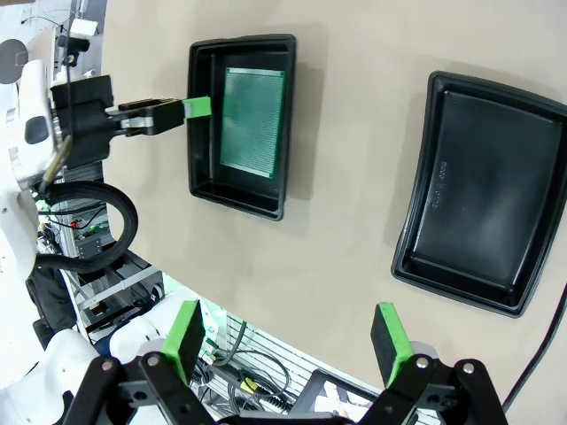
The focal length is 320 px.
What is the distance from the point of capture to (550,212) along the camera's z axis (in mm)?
199

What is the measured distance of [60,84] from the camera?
8.59 inches

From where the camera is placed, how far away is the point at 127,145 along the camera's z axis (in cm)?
52.6

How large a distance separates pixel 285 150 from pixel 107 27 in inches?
19.25

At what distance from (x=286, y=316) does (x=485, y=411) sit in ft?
1.218

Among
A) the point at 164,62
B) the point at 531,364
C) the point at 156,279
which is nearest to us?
the point at 531,364

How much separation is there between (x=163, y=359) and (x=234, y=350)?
2.105ft

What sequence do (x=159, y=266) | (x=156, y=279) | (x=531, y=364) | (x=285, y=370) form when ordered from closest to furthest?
(x=531, y=364) < (x=159, y=266) < (x=285, y=370) < (x=156, y=279)

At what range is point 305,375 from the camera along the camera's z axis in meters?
0.651

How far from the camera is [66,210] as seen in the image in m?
1.324

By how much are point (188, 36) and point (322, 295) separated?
389mm

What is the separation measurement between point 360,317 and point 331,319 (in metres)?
0.040

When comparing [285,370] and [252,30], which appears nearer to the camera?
[252,30]

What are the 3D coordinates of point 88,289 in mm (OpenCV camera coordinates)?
(-1680, 582, 2344)

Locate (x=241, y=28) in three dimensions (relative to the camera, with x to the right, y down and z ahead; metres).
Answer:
(-0.049, -0.229, 0.327)

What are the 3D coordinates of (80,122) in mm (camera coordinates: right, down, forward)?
(-187, -92, 242)

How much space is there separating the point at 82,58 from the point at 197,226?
1.379 m

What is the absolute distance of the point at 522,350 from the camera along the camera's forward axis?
0.253 metres

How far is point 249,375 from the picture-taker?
2.473 feet

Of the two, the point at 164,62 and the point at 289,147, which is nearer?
the point at 289,147

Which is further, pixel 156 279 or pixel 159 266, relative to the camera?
pixel 156 279

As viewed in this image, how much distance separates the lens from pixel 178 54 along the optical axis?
15.40 inches

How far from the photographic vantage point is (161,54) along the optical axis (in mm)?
409
